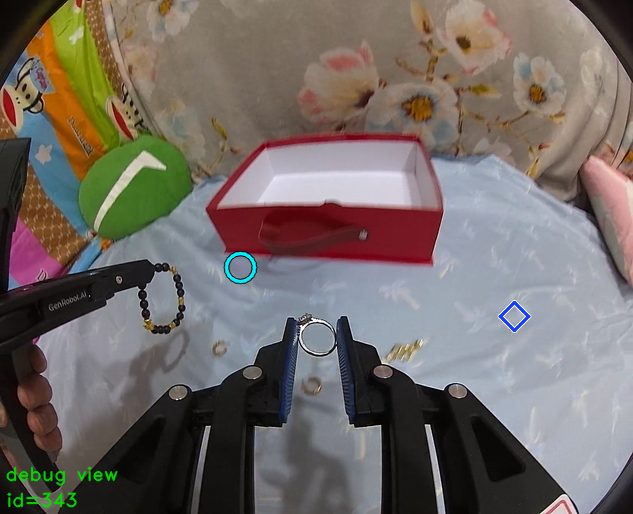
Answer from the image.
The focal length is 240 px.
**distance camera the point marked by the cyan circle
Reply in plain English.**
359 mm from the camera.

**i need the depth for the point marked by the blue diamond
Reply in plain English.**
That's 225 mm.

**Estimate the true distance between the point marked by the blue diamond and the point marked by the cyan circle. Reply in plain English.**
I get 387 mm.

